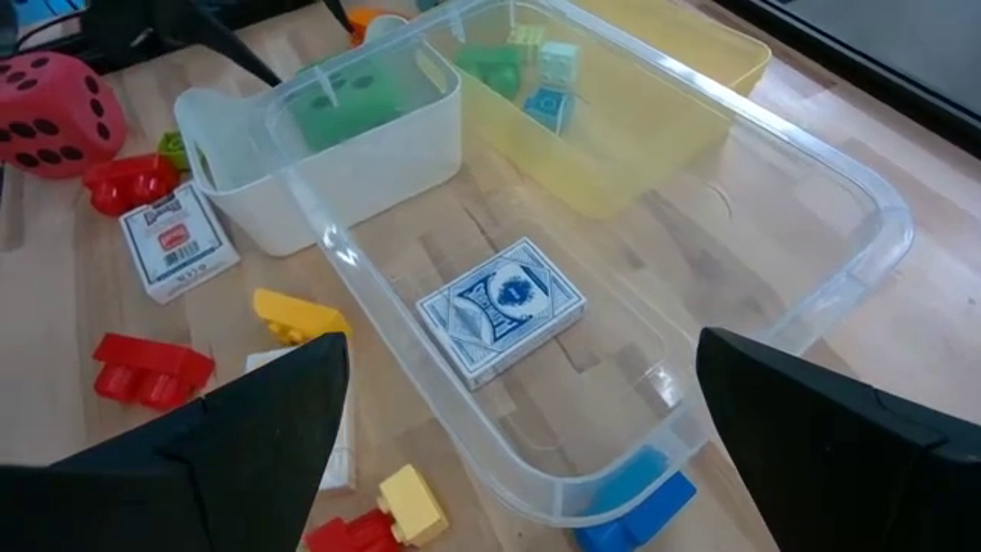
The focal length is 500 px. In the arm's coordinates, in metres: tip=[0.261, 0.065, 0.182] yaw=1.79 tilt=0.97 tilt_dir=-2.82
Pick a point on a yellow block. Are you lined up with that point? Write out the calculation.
Yellow block: pixel (406, 500)
Spot straight below the gripper: (564, 512)
Gap right in the picture ≈ -0.077 m
Gap up in the picture ≈ 0.002 m
Picture right, in the arm's axes = (cos(yaw), sin(yaw)) = (cos(1.79), sin(1.79)) = (-0.217, 0.976)
Picture up, in the arm's axes = (-sin(yaw), cos(yaw)) = (-0.976, -0.217)
Move = gap right * picture right + gap up * picture up = -0.077 * (-0.217, 0.976) + 0.002 * (-0.976, -0.217) = (0.015, -0.076) m
Target = tip + move = (0.261, 0.065) + (0.015, -0.076) = (0.276, -0.011) m
Distance to move = sqrt(0.015^2 + (-0.076)^2) = 0.077 m
Lined up (within 0.02 m)? 0.077 >= 0.02, so no
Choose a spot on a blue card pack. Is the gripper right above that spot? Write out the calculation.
Blue card pack: pixel (501, 308)
Spot straight below the gripper: (564, 512)
Gap right in the picture ≈ -0.030 m
Gap up in the picture ≈ 0.117 m
Picture right, in the arm's axes = (cos(yaw), sin(yaw)) = (cos(1.79), sin(1.79)) = (-0.217, 0.976)
Picture up, in the arm's axes = (-sin(yaw), cos(yaw)) = (-0.976, -0.217)
Move = gap right * picture right + gap up * picture up = -0.030 * (-0.217, 0.976) + 0.117 * (-0.976, -0.217) = (-0.108, -0.055) m
Target = tip + move = (0.261, 0.065) + (-0.108, -0.055) = (0.153, 0.010) m
Distance to move = sqrt((-0.108)^2 + (-0.055)^2) = 0.121 m
Lined up (within 0.02 m)? 0.121 >= 0.02, so no
